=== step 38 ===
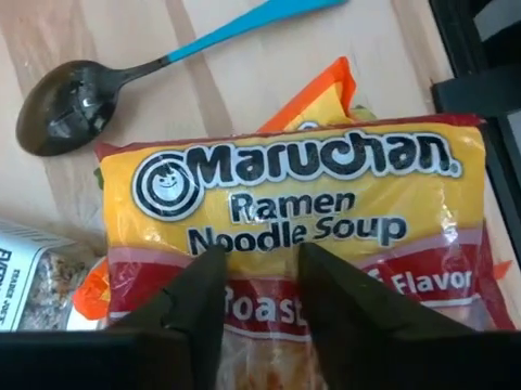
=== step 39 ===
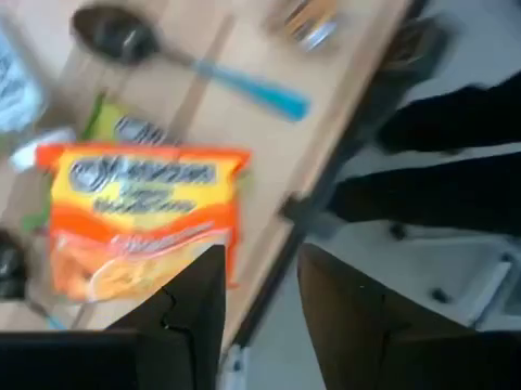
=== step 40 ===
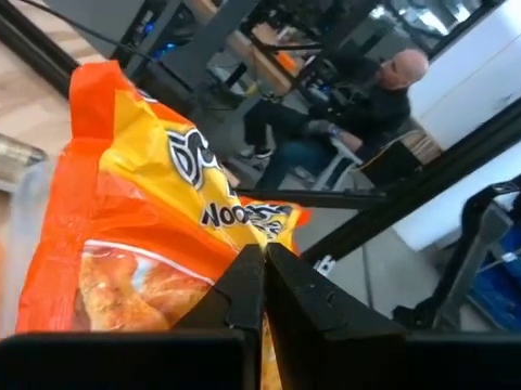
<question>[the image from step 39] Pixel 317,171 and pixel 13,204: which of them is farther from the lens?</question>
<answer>pixel 317,171</answer>
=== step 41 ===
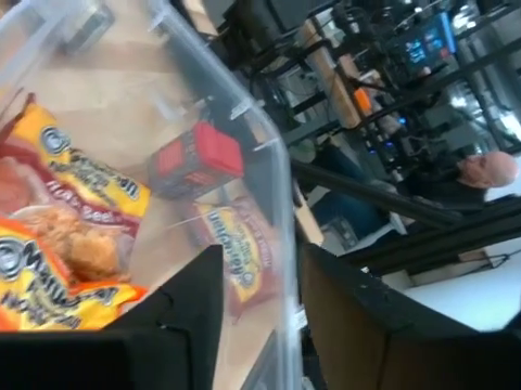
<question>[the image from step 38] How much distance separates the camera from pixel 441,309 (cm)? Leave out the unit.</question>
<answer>10.2</answer>
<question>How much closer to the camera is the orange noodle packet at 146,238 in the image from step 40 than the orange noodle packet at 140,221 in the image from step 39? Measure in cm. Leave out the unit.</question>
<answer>13.3</answer>
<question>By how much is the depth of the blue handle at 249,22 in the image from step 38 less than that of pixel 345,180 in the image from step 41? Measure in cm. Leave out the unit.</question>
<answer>29.4</answer>
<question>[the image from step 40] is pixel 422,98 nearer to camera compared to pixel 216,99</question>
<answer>nope</answer>
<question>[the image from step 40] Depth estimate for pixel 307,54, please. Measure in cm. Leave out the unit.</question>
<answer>207.4</answer>
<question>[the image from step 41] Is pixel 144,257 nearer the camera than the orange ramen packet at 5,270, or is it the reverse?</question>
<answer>orange ramen packet at 5,270</answer>
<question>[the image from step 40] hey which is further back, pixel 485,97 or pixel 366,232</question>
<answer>pixel 485,97</answer>
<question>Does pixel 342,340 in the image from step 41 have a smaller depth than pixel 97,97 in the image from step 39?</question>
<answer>yep</answer>
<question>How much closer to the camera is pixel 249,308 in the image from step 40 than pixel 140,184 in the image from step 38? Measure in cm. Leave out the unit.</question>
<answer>3.9</answer>
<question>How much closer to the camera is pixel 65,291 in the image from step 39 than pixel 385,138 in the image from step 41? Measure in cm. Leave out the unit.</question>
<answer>162.8</answer>
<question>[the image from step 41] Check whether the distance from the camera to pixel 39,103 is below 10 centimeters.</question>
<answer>nope</answer>
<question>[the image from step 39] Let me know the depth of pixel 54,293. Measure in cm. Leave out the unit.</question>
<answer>28.3</answer>
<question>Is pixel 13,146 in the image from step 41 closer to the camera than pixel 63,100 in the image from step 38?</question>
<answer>nope</answer>
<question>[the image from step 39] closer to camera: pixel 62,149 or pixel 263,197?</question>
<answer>pixel 62,149</answer>
